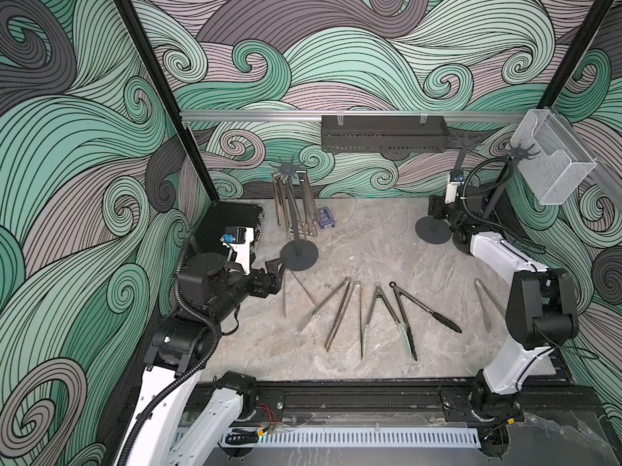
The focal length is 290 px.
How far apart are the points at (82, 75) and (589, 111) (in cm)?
125.9
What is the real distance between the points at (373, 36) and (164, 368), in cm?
89.3
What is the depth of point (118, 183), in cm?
74.1
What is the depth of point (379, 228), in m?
1.16
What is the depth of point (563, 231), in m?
0.89
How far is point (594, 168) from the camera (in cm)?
74.1
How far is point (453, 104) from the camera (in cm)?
96.5
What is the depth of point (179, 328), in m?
0.43
